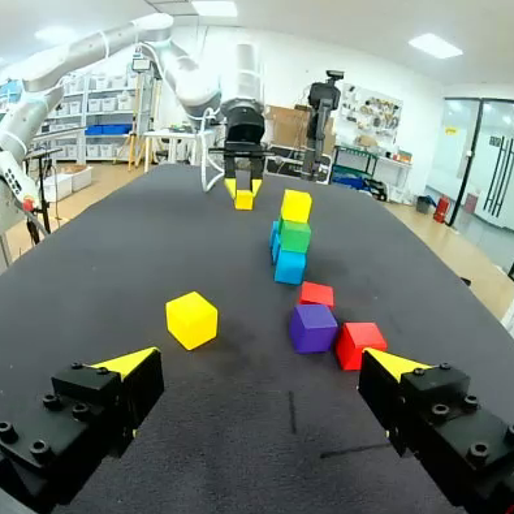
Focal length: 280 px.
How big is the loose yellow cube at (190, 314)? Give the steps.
Real size: about 4.3 cm
Edges: (181, 296), (205, 344)
Size in the image = sqrt((205 - 181)^2 + (344 - 296)^2) = 54 px
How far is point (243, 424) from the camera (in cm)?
15.5
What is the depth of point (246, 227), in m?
0.441
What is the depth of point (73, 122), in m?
3.724
